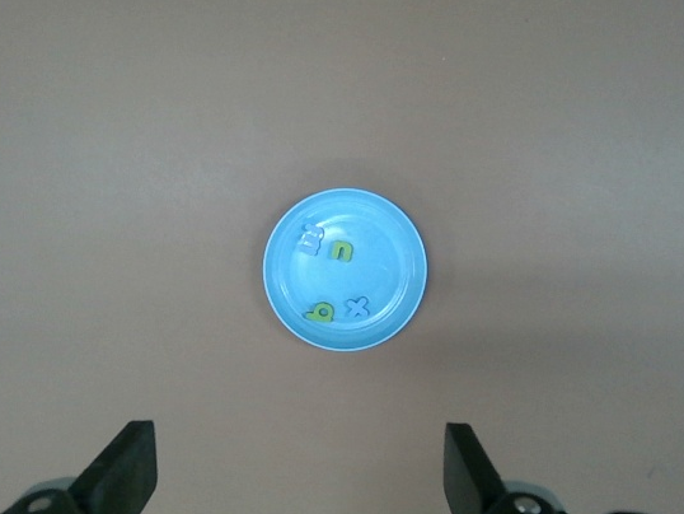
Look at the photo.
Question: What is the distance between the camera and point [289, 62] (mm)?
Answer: 608 mm

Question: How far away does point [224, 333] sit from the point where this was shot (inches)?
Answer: 25 in

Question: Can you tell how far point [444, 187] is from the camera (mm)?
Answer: 621 mm

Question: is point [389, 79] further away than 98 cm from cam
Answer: No

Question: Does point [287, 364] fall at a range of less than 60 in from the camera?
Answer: Yes

